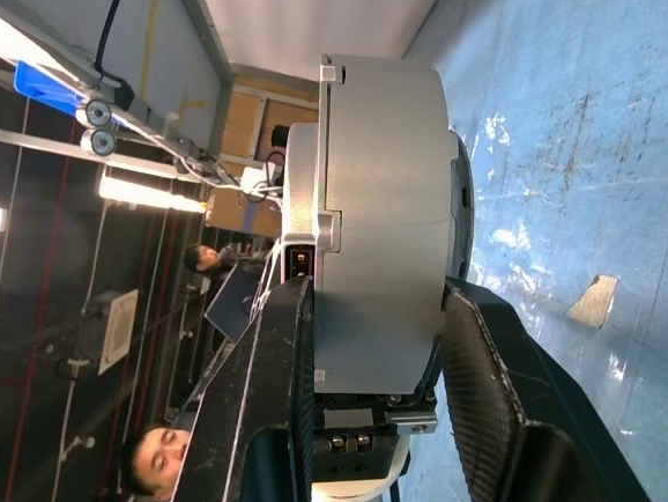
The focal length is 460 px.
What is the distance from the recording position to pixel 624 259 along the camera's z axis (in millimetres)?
203

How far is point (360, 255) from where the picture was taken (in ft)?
0.286

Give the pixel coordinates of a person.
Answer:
[161,460]

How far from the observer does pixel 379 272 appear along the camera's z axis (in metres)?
0.088

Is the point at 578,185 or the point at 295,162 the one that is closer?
the point at 295,162

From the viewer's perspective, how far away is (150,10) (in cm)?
64.3

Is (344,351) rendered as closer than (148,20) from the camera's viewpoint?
Yes

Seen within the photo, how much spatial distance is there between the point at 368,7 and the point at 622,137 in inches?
28.76

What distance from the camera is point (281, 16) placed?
35.36 inches

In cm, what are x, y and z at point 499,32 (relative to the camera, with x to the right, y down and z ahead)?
(15.1, -19.9, 41.7)

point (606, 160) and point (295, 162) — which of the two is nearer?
point (295, 162)

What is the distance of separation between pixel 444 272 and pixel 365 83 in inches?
1.68

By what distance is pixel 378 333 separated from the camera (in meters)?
0.094

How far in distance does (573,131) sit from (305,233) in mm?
227

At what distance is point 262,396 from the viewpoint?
0.063 metres

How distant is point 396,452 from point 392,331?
9.0 cm

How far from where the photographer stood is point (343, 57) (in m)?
0.100

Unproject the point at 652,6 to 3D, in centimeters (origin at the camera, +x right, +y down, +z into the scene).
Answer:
(15.5, -11.9, 22.4)
